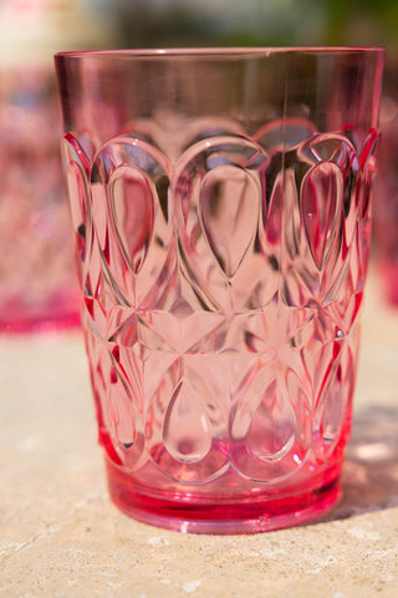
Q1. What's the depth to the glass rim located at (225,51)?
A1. Approx. 301 mm.

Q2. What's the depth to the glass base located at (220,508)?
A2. Approx. 328 mm.

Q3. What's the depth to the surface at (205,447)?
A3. Approx. 327 mm.

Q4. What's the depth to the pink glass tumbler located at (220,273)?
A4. Approx. 312 mm.

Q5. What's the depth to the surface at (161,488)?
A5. Approx. 331 mm.

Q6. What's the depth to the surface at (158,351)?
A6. Approx. 325 mm.

